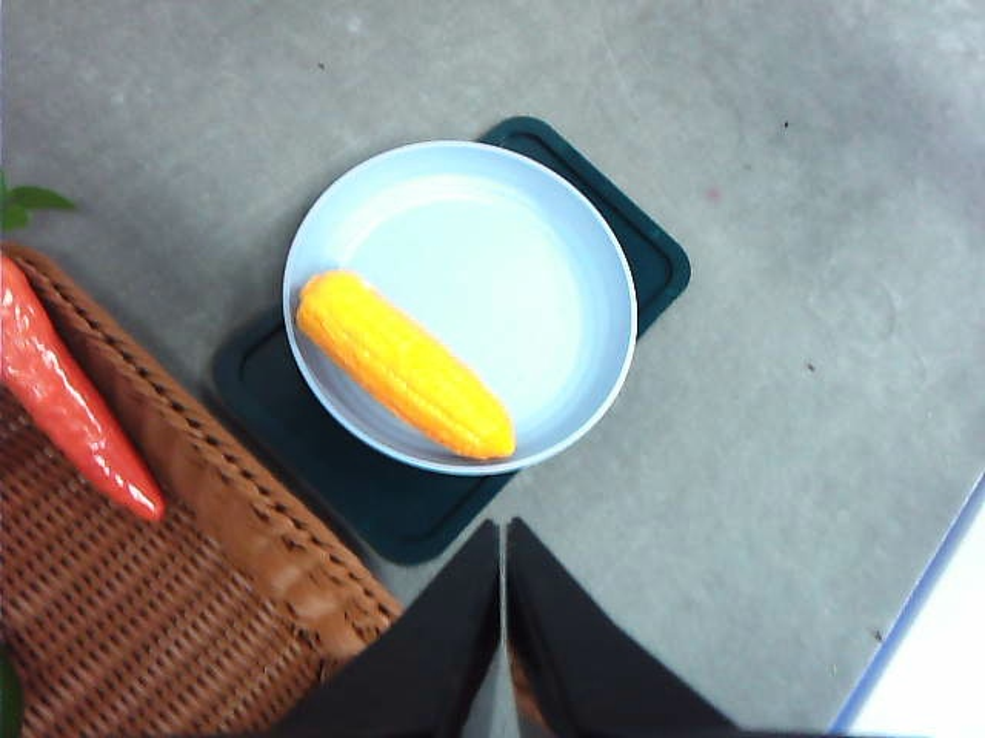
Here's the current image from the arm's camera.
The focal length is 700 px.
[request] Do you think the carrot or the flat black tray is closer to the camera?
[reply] the carrot
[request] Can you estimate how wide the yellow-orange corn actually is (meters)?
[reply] 0.044 m
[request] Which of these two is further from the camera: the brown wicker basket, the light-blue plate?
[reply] the light-blue plate
